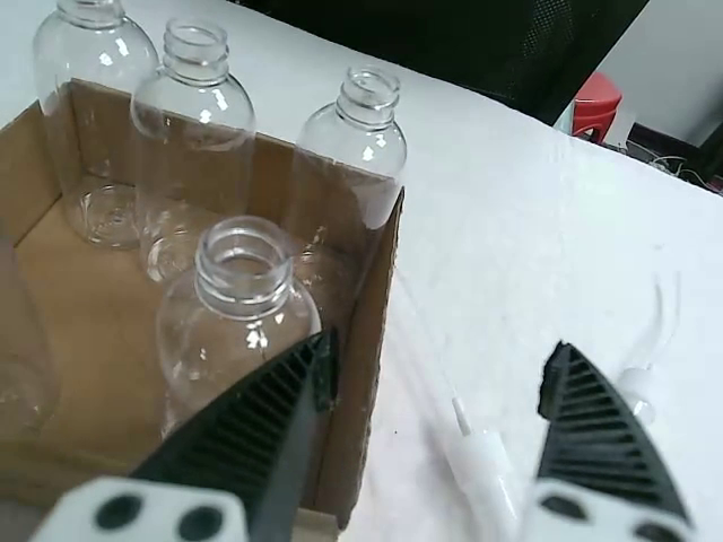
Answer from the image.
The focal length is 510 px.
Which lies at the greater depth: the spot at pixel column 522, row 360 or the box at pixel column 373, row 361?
the spot at pixel column 522, row 360
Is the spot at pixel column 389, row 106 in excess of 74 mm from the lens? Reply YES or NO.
YES
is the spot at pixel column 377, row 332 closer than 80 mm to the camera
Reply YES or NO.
NO
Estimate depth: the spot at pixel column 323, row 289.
230 mm
